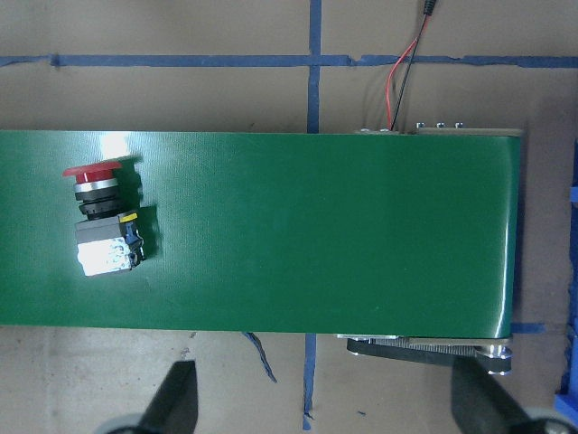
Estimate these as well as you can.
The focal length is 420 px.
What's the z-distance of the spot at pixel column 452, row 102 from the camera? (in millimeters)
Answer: 373 millimetres
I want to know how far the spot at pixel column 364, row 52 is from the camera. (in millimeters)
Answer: 372 millimetres
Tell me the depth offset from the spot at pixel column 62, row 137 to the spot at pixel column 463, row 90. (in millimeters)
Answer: 57 millimetres
